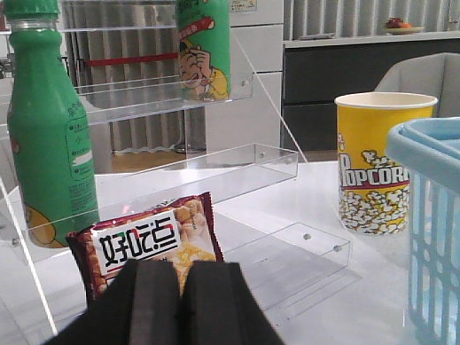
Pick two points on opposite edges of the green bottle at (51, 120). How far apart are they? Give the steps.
Actual size ≈ 6.5 cm
Opposite edges: (7, 128), (86, 114)
Size in pixels = sqrt((86 - 7)^2 + (128 - 114)^2) = 80 px
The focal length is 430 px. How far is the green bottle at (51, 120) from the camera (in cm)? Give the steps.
Distance = focal length * actual size / size in pixels = 430 * 6.5 / 80 = 34.9 cm
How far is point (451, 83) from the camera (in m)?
1.510
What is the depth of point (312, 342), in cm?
39.7
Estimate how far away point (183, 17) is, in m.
0.520
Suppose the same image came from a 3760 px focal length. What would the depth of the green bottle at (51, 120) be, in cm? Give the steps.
Distance = focal length * actual size / size in pixels = 3760 * 6.5 / 80 = 305.5 cm
